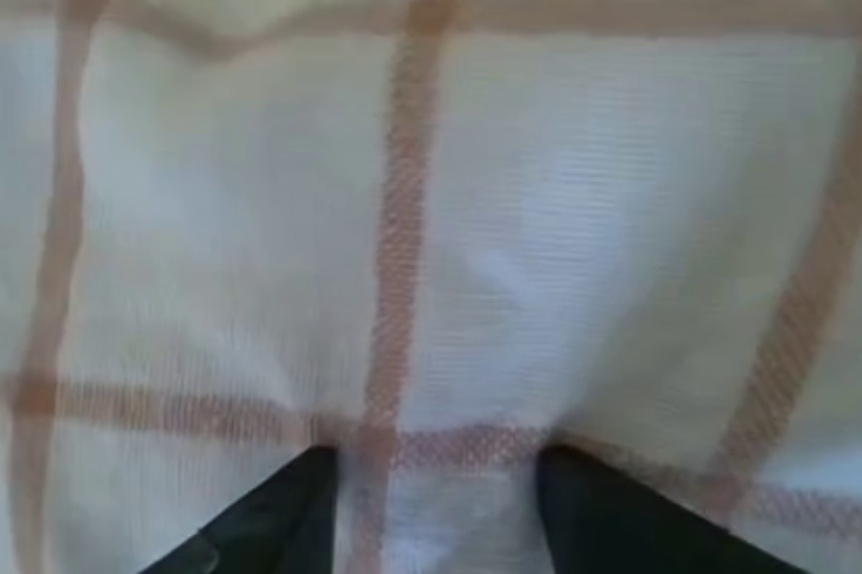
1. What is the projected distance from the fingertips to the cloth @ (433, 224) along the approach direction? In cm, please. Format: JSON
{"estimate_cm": 0.8}
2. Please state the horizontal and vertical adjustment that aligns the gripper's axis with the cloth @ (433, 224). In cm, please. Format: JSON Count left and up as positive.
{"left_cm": 0.4, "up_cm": 3.9}
